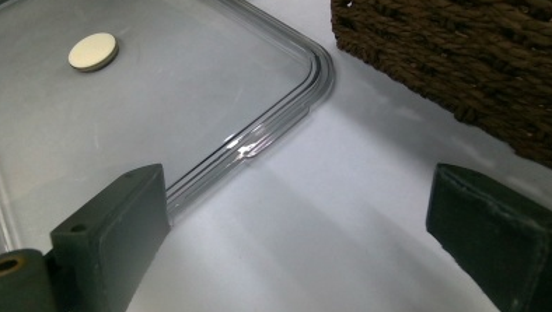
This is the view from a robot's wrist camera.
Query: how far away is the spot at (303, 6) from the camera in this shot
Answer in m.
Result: 0.21 m
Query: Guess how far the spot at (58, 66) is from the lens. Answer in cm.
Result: 22 cm
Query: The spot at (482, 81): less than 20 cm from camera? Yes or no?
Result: yes
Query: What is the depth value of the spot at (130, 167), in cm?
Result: 16 cm
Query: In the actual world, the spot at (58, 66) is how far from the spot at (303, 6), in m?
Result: 0.18 m
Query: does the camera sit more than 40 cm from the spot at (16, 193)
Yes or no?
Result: no
